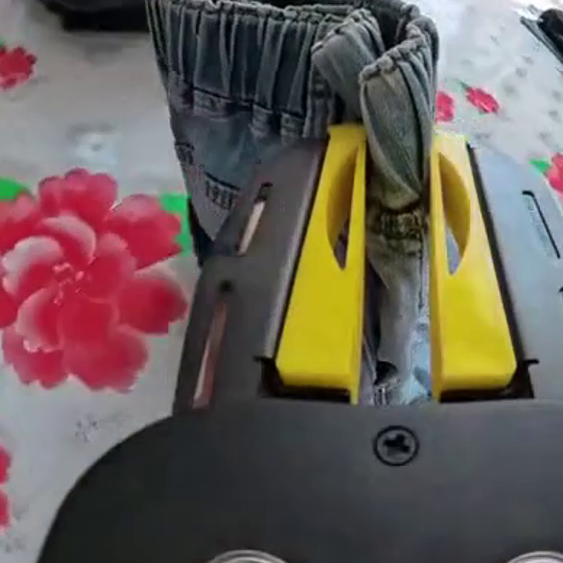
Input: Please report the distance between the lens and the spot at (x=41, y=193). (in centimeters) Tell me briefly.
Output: 37.6 centimetres or so.
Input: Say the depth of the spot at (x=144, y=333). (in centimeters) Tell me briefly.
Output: Approximately 36.0 centimetres.
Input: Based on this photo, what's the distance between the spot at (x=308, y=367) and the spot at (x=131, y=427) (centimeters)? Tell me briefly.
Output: Around 29.2 centimetres.
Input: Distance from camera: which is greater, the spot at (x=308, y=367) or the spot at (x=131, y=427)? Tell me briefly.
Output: It would be the spot at (x=131, y=427).
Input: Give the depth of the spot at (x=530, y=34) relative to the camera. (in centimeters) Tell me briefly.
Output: Its depth is about 89.0 centimetres.
